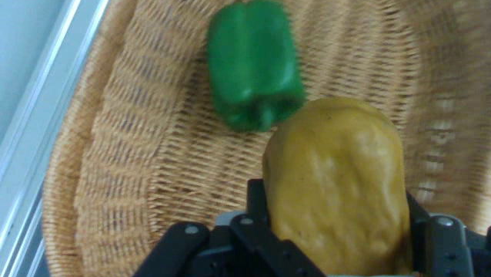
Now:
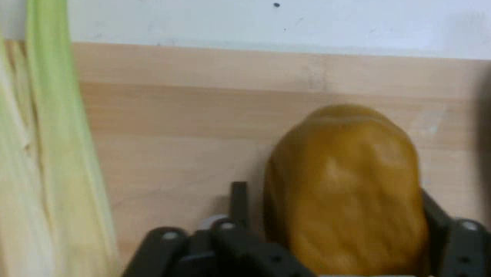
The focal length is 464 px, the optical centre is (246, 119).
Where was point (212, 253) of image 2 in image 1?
moved
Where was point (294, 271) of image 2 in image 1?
on the gripper
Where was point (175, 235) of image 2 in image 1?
on the gripper
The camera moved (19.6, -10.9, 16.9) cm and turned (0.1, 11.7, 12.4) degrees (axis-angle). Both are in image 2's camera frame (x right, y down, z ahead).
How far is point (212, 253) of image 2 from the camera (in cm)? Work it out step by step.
Same point in image 1: it moved, so can't triangulate
Depth ≈ 13.0 cm
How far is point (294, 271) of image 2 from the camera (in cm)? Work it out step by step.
Same point in image 1: it moves with the camera, so can't triangulate
Depth ≈ 10.4 cm
